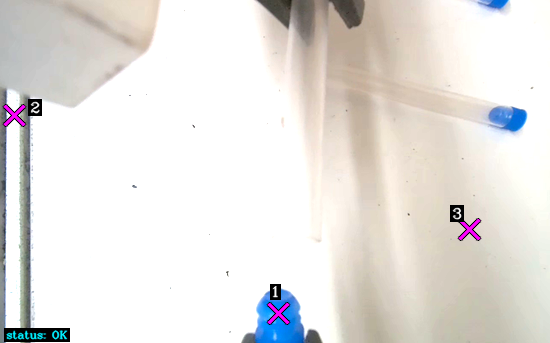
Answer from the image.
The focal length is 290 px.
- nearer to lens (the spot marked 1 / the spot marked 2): The spot marked 1.
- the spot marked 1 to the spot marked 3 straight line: 20 centimeters.
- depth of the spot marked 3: 22 centimeters.
